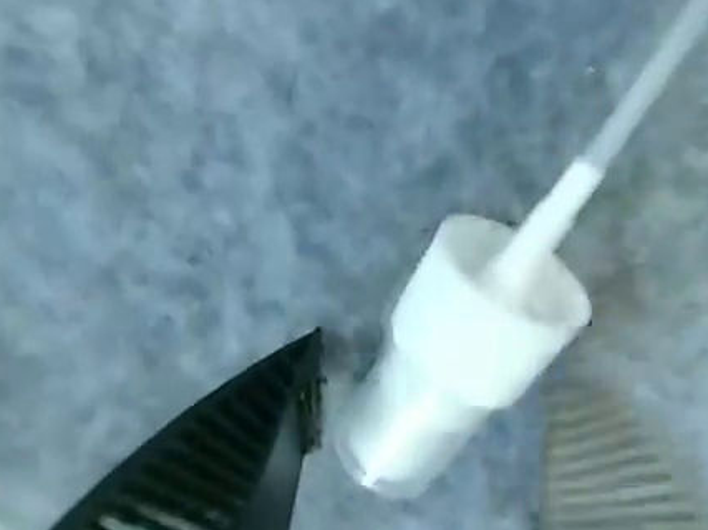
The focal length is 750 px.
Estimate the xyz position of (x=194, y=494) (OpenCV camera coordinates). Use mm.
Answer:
(-20, 28, 93)

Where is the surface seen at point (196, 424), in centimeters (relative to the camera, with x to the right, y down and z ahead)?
(-2.2, 2.2, 10.4)

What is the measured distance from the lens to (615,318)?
12.3 centimetres

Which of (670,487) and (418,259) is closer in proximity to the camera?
(670,487)

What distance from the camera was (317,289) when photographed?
0.118 meters

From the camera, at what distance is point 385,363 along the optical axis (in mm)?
117

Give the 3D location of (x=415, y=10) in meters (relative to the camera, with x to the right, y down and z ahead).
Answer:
(0.008, -0.034, 0.098)

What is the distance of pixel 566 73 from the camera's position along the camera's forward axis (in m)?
0.103

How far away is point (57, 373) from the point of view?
125mm

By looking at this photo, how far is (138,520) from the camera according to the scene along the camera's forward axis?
8.9cm

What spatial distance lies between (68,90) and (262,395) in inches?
2.01

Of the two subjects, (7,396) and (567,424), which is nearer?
(567,424)

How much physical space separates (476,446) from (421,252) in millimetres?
41

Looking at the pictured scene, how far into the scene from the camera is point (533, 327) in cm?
9.6

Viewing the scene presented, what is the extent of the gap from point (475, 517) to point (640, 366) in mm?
43

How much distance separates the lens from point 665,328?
124mm

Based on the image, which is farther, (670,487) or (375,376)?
(375,376)

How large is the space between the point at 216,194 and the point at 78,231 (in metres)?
0.022

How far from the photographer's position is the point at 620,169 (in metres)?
0.110

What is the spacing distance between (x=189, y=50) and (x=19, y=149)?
0.029 meters
